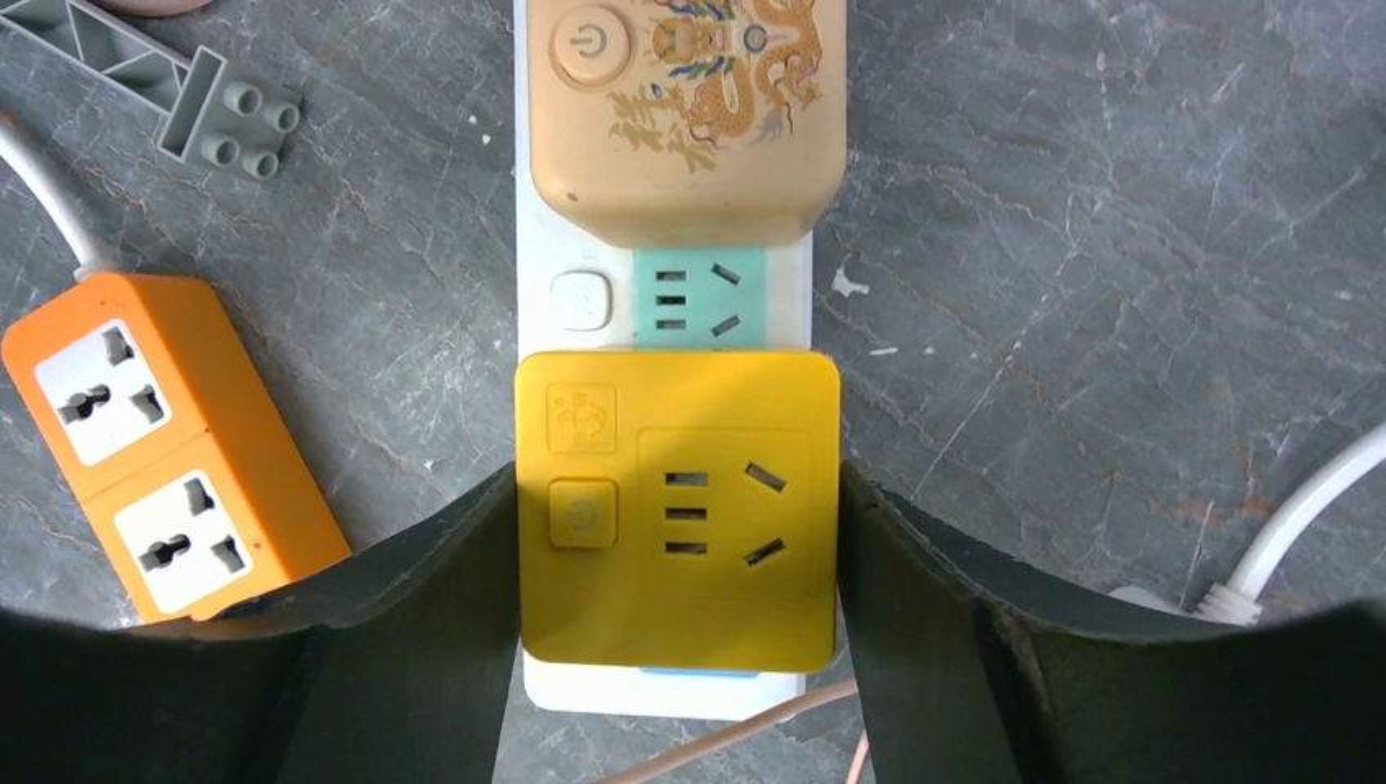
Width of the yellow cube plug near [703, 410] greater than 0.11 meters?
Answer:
No
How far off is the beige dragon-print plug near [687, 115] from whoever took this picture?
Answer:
0.121 meters
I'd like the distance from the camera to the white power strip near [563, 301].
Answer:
0.185 meters
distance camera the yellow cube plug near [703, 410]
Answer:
0.125 meters
